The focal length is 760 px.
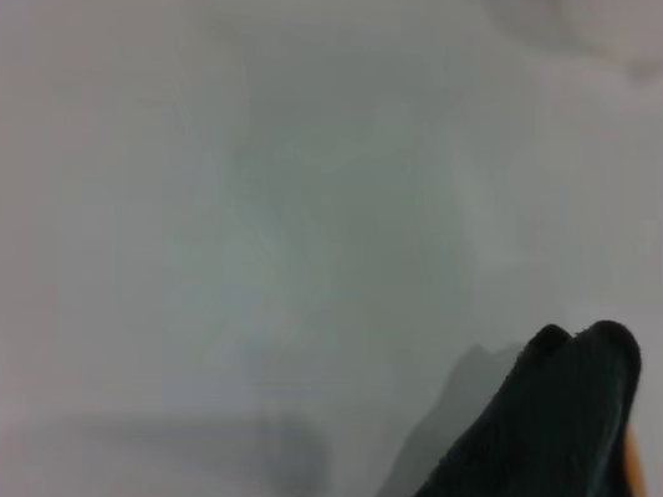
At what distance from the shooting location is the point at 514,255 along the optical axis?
10.29 inches

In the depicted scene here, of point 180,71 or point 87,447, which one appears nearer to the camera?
point 87,447

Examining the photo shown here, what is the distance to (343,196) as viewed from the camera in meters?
0.27

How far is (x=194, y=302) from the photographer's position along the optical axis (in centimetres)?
24.9

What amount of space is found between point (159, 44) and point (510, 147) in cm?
13.5

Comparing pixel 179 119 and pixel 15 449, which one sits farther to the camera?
pixel 179 119

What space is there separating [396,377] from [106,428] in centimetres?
9.2

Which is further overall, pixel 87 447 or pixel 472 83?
pixel 472 83

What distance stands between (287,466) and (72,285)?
3.63 inches

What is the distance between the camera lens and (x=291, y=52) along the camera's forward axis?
28.6cm

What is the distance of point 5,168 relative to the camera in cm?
26.3

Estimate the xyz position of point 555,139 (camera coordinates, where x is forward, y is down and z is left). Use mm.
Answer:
(279, -39, -81)

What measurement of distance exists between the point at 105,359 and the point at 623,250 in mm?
177

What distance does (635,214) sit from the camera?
0.27 meters

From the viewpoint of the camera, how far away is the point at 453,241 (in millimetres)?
262

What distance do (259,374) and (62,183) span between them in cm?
9.6

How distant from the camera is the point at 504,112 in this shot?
0.28 m

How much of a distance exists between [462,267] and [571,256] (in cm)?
3.8

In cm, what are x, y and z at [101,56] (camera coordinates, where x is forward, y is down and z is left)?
(28.1, -7.1, 8.5)

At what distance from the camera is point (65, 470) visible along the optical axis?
227 millimetres

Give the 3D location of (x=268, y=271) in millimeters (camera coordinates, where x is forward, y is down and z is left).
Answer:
(254, 8, 21)
